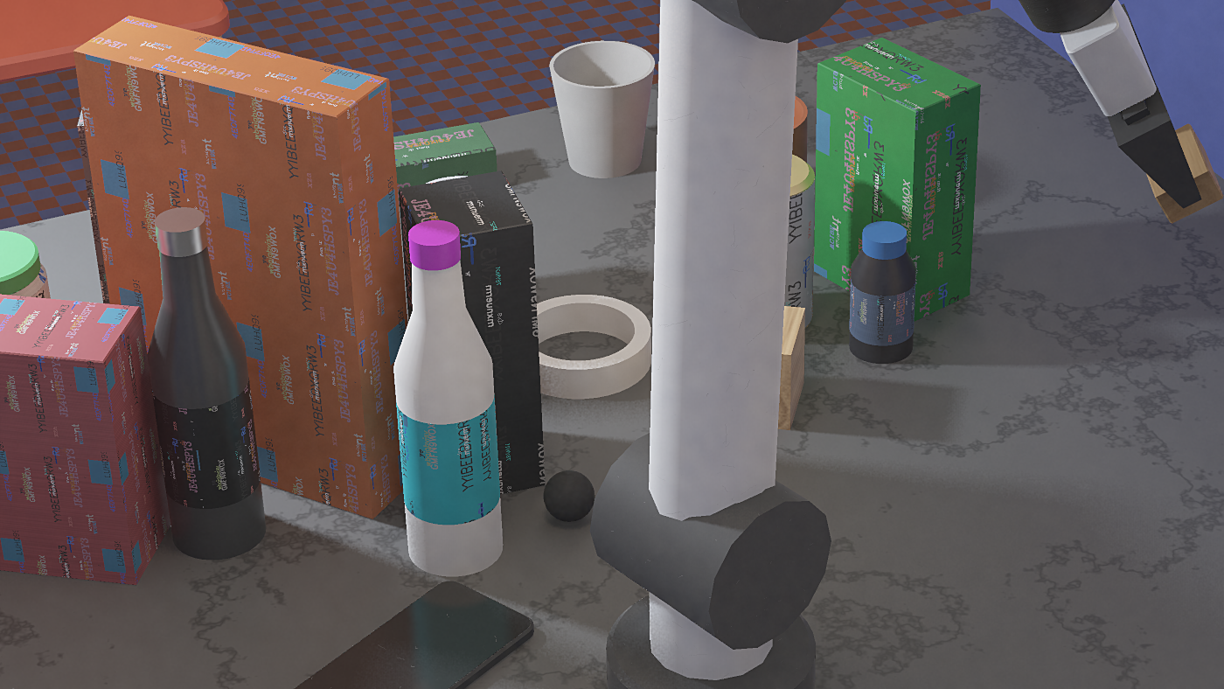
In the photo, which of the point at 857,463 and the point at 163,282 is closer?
the point at 163,282

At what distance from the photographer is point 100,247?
6.052ft

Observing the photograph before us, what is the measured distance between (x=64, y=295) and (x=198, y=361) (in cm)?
38.9

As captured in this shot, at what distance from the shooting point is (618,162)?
2.130 m

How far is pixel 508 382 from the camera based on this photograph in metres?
1.738

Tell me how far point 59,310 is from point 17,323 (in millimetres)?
26

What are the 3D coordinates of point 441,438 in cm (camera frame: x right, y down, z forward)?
(-10.3, 5.7, 165.3)

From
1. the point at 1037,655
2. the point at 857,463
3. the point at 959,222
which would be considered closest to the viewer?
the point at 1037,655

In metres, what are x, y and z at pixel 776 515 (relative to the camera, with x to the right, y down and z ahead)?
(0.091, 0.094, 1.501)

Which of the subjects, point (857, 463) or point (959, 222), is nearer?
point (857, 463)

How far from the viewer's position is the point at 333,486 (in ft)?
5.791

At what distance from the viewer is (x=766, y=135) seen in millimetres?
1391

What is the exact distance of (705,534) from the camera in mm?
1497

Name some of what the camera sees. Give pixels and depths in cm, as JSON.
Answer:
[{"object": "bottle", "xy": [446, 416], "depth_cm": 164.4}, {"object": "ball", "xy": [568, 496], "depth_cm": 173.4}]

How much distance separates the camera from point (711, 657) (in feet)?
5.100

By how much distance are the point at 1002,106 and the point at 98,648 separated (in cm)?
92.7

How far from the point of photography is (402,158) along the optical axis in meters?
2.099

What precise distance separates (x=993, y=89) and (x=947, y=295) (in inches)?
13.62
